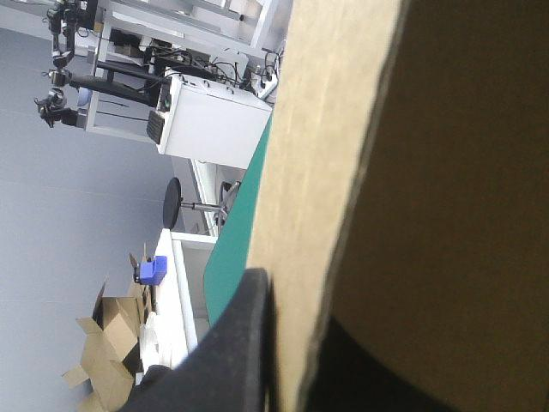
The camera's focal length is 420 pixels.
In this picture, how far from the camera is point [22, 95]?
Its depth is about 397.7 cm.
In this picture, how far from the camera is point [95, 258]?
Its depth is about 301.4 cm.
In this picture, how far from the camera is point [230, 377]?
Its depth is about 6.8 cm.
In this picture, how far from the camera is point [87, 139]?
Its depth is about 392.4 cm.
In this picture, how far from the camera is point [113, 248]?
Its depth is about 314.5 cm.
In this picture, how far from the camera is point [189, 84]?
Its depth is about 238.1 cm.
